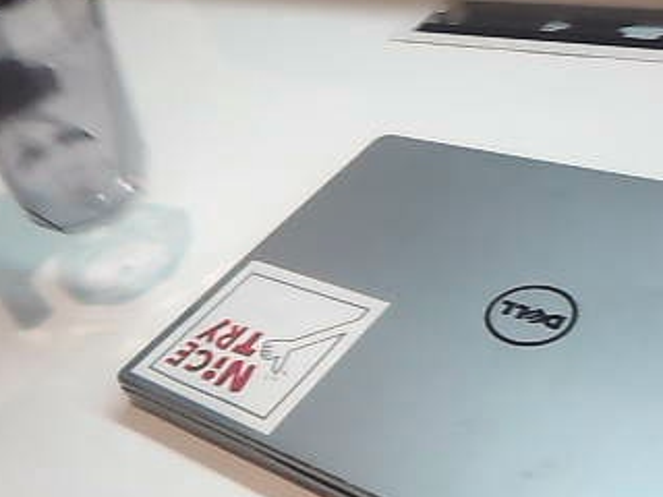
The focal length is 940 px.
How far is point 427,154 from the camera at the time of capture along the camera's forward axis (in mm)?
540

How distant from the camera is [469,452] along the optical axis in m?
0.361

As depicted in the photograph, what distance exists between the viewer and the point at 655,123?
0.553 metres

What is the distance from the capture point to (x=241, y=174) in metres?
0.614

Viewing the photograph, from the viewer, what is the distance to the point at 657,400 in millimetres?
361

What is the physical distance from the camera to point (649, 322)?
15.53 inches

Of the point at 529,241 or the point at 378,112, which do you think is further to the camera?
the point at 378,112

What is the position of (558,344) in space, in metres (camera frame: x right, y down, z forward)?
(0.096, 0.041, 0.396)

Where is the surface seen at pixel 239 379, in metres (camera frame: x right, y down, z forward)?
(-0.042, 0.060, 0.424)

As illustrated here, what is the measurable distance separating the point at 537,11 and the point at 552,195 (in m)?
0.280

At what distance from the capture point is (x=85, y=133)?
45.3 cm

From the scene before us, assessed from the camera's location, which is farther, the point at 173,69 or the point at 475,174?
the point at 173,69

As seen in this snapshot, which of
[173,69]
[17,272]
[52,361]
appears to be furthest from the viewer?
[173,69]

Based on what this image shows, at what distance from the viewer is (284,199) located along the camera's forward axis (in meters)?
0.577

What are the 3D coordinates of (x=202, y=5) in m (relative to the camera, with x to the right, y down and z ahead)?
(-0.121, -0.227, 0.882)

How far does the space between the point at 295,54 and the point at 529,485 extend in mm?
482

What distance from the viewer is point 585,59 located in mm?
635

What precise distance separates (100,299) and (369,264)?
0.167m

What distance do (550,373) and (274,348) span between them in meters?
0.127

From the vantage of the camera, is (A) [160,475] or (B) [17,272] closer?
(A) [160,475]

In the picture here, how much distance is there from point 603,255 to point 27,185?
0.281 m

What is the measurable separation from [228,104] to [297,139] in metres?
0.092

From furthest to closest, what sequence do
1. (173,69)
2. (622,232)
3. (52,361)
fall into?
(173,69), (52,361), (622,232)
